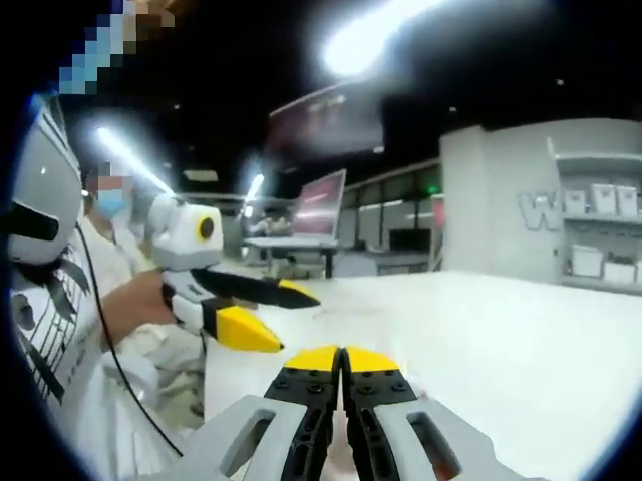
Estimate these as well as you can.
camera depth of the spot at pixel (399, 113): 251 centimetres
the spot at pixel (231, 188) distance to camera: 443 centimetres
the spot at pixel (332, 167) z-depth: 75 centimetres
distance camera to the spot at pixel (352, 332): 31 centimetres
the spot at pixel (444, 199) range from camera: 262 centimetres
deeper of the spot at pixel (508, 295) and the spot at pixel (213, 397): The spot at pixel (508, 295)
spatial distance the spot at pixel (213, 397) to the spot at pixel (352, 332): 22 centimetres
